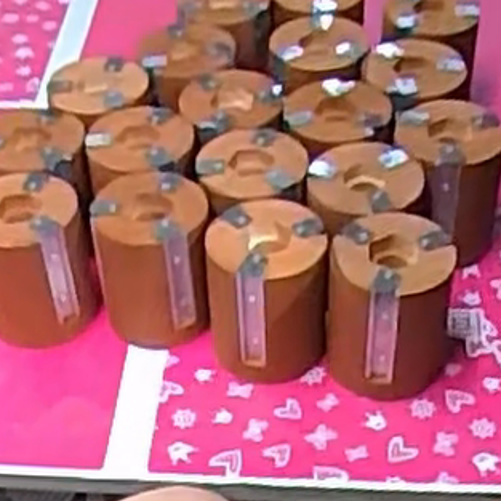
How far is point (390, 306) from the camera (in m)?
0.69
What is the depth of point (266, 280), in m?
0.71
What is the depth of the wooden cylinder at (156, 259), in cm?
77.4
